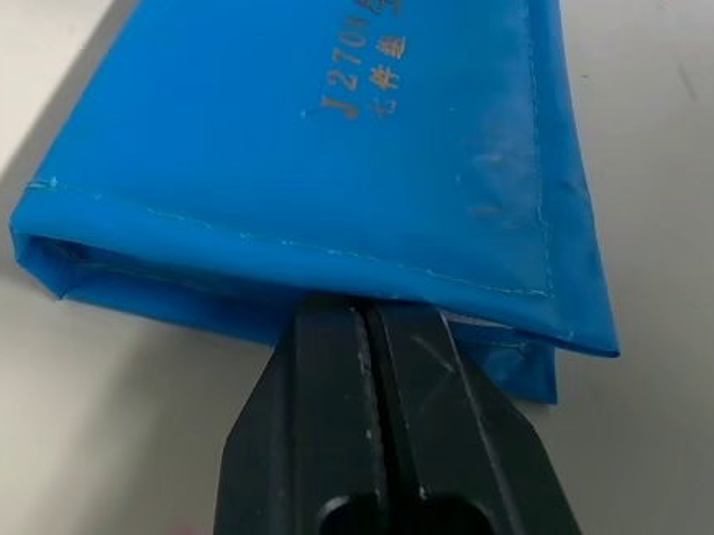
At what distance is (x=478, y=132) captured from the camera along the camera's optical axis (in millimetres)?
109

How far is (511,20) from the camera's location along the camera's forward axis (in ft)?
0.434

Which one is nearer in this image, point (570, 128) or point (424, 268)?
point (424, 268)

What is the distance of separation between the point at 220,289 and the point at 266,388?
0.028 metres

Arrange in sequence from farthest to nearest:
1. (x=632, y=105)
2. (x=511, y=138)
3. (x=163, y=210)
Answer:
1. (x=632, y=105)
2. (x=511, y=138)
3. (x=163, y=210)

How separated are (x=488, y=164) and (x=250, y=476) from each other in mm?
65

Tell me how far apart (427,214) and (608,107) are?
0.270 ft

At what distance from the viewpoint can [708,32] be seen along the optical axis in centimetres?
18.5

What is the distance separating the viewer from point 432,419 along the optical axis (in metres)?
0.063

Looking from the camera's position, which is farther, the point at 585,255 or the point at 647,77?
the point at 647,77

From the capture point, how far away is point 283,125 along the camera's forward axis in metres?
0.099

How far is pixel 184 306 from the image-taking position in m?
0.097

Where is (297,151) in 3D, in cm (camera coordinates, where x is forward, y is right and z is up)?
(9.6, -0.9, 1.7)

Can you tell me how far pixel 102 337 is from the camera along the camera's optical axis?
3.66 inches

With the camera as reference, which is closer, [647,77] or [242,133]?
[242,133]

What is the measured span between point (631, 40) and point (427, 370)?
0.142 meters

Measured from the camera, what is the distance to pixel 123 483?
0.084 metres

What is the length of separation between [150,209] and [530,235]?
0.055 meters

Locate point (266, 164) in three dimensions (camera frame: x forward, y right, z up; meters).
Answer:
(0.093, -0.013, 0.015)

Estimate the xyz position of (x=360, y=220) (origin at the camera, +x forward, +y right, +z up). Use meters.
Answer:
(0.090, 0.000, 0.007)

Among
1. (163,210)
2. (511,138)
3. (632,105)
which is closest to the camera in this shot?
(163,210)

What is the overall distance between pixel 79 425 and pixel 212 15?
0.073 meters

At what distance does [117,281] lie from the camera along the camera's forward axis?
3.78 inches
